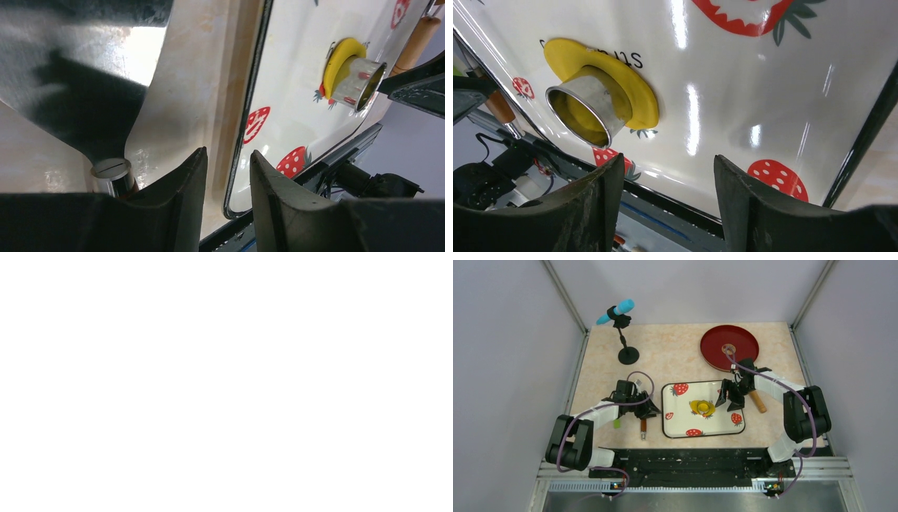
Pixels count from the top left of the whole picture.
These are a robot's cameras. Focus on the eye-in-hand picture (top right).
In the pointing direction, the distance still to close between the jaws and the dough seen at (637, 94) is 4.6 centimetres.
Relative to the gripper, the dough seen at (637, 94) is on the left.
